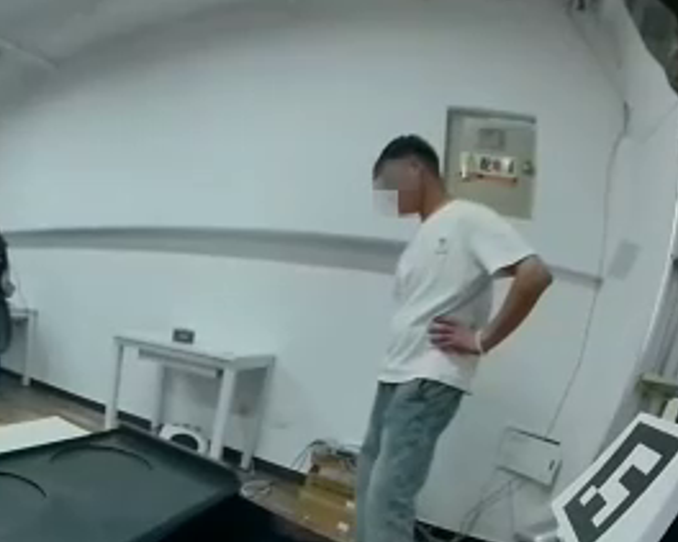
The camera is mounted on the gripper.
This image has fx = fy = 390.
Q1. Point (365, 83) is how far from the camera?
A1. 236.3 centimeters

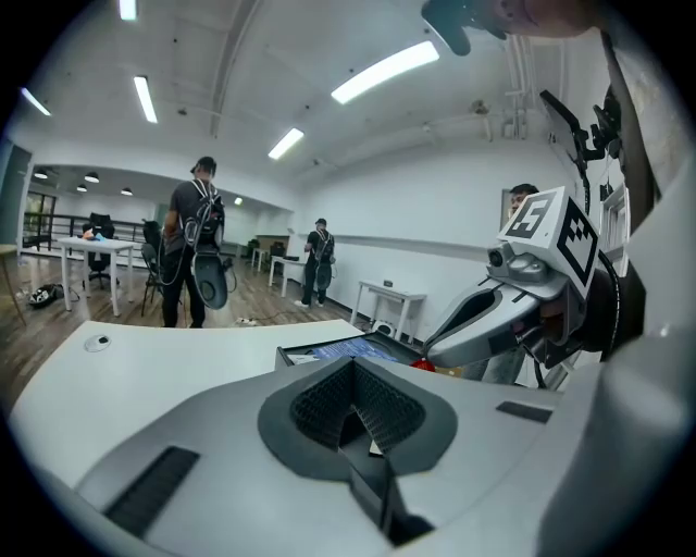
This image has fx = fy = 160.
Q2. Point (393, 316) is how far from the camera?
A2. 244.2 centimeters

